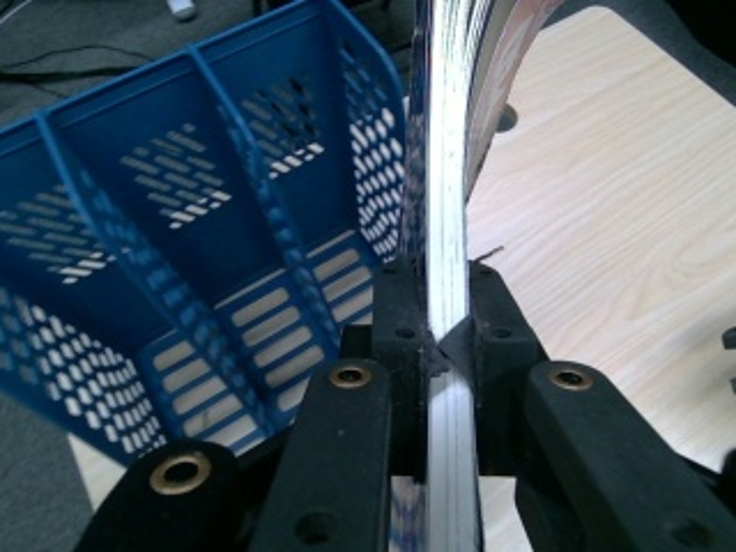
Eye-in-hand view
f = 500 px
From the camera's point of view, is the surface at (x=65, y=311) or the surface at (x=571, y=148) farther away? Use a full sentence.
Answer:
Of the surface at (x=571, y=148) and the surface at (x=65, y=311), the one with the larger depth is the surface at (x=571, y=148).
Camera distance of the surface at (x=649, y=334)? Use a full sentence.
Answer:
From the look of it, the surface at (x=649, y=334) is 470 mm from the camera.
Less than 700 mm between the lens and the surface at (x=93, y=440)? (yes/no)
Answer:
Yes.
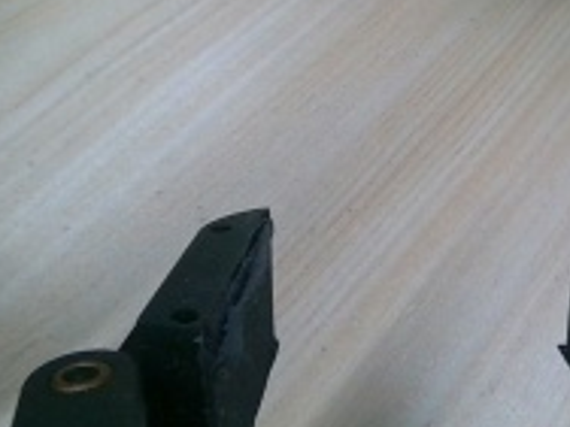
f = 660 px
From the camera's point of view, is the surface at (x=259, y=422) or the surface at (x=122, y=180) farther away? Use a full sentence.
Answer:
Of the surface at (x=122, y=180) and the surface at (x=259, y=422), the one with the larger depth is the surface at (x=122, y=180).
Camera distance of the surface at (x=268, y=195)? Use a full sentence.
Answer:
From the look of it, the surface at (x=268, y=195) is 161 mm from the camera.
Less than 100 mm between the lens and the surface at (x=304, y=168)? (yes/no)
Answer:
No.
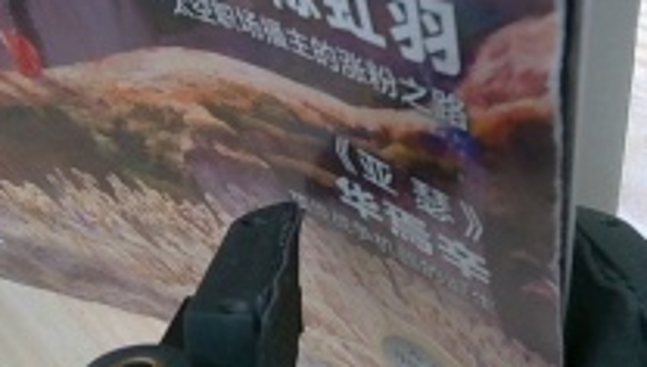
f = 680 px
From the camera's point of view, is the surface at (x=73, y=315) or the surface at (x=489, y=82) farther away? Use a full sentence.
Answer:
Of the surface at (x=489, y=82) and the surface at (x=73, y=315), the one with the larger depth is the surface at (x=73, y=315).
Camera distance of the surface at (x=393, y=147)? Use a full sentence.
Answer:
From the look of it, the surface at (x=393, y=147) is 75 mm from the camera.
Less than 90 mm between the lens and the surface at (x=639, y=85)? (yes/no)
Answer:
No.
